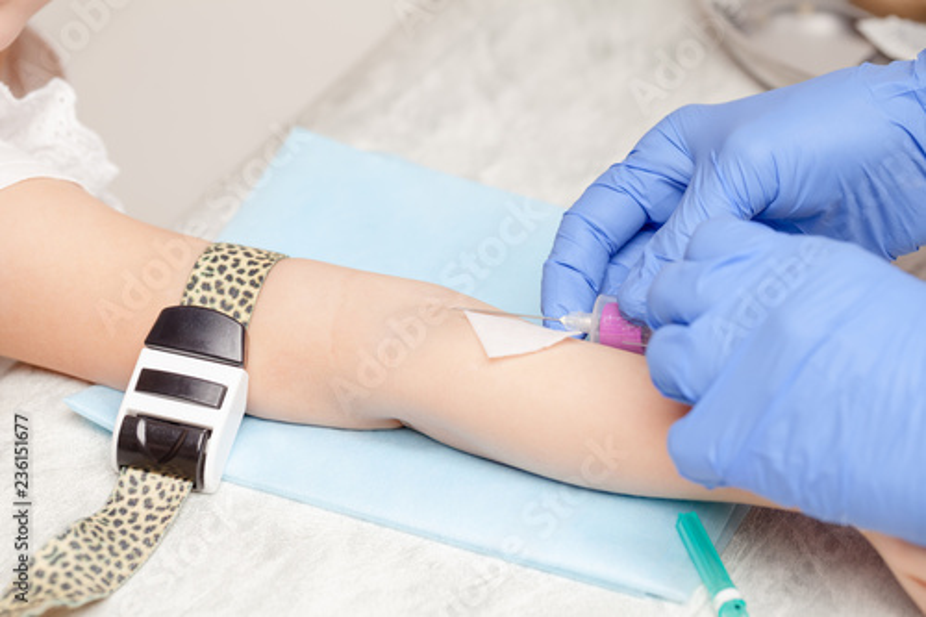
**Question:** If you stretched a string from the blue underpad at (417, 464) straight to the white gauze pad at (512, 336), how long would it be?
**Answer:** Roughly 4.8 cm

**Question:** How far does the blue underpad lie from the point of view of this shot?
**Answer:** Roughly 39.7 cm

